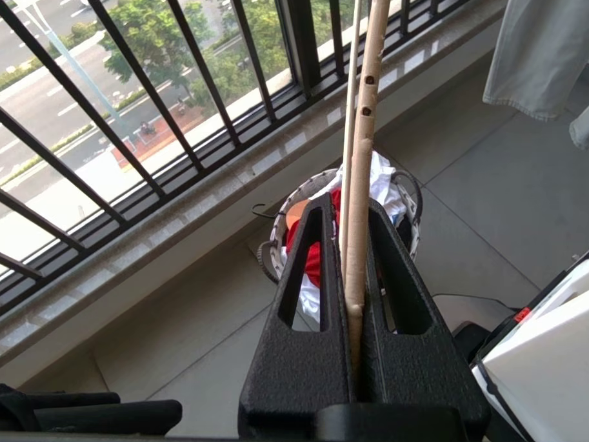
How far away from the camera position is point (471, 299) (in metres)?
1.038

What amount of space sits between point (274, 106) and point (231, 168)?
0.230 metres

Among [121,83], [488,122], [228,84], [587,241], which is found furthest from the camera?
[488,122]

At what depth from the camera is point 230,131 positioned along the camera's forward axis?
1198 millimetres

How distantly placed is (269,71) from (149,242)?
594 millimetres

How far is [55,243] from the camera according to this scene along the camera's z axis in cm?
116.4

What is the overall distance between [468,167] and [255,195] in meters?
0.760

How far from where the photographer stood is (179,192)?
122.8cm

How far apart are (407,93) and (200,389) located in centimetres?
118.6

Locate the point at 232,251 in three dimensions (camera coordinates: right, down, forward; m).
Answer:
(-0.212, 0.106, 1.474)

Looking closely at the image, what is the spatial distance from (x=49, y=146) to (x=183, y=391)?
0.801 m

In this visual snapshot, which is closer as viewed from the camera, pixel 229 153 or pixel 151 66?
pixel 151 66

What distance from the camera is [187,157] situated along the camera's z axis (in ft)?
4.027

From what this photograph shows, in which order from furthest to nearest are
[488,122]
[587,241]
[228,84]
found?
[488,122] > [587,241] > [228,84]

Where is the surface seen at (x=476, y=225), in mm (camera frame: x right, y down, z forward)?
(606, 14, 1387)

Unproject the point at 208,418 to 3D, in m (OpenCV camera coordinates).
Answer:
(-0.257, 0.591, 1.265)

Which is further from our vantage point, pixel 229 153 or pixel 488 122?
pixel 488 122

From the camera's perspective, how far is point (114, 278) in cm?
119.8

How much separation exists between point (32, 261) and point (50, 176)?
12.15 inches

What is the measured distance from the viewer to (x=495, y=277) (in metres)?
1.309

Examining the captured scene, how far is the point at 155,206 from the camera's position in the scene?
121.3cm

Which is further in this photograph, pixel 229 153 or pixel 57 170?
pixel 229 153

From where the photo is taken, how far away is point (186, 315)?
1.403m
